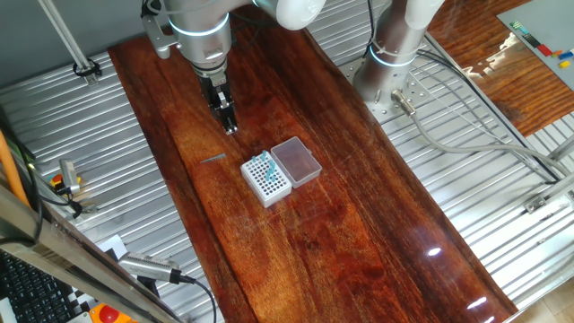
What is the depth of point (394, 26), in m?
0.979
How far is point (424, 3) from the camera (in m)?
0.886
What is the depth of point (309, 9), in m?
0.639
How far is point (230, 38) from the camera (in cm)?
74.5
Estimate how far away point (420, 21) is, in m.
0.949
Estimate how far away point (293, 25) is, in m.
0.646
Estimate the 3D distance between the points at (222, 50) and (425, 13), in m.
0.481
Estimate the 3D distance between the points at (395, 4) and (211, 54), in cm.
46.4
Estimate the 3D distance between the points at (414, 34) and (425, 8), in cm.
8.7
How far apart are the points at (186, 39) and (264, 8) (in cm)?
14.6
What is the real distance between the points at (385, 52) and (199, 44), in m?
0.538
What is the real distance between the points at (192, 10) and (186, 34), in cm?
6.9
